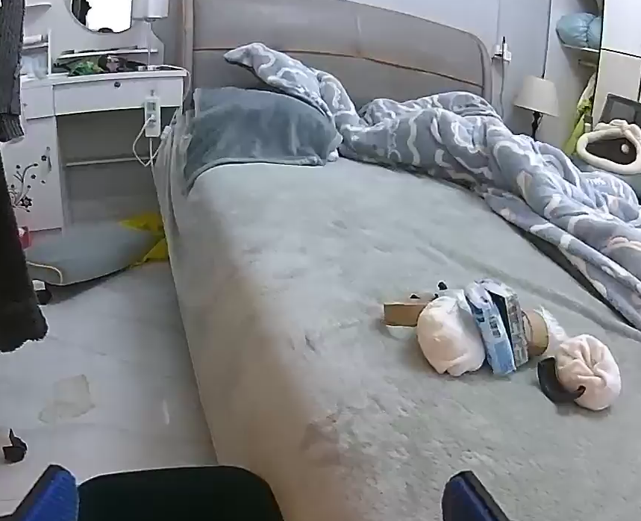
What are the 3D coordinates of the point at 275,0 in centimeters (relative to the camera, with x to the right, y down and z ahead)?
(-15.1, -115.2, 177.7)

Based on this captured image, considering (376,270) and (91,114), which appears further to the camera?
(91,114)

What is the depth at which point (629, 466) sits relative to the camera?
0.278m

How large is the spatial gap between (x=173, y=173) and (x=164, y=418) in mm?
737

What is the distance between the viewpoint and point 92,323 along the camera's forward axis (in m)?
1.145

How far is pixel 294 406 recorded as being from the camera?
38.4 centimetres

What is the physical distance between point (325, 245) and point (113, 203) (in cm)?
155.2

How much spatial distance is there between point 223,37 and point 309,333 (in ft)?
5.322

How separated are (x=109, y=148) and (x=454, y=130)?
1376 millimetres

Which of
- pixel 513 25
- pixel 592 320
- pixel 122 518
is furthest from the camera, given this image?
pixel 513 25

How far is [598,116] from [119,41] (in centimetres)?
239.3

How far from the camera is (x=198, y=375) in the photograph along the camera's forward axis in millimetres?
801

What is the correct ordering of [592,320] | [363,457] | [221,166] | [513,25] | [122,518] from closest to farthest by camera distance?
[363,457] < [122,518] < [592,320] < [221,166] < [513,25]

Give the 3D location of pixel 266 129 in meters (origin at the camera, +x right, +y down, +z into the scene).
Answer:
(-0.134, -0.353, 1.191)

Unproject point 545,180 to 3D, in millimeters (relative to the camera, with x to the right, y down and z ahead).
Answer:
(460, -178, 850)

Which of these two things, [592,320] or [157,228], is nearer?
[592,320]

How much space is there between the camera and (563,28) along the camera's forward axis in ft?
7.768

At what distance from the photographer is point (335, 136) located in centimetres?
126.2

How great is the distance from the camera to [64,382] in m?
0.906

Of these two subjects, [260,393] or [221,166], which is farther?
[221,166]

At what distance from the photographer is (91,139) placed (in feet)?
5.587

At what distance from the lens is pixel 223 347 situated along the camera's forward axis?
2.050 feet

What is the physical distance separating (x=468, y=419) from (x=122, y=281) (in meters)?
1.306
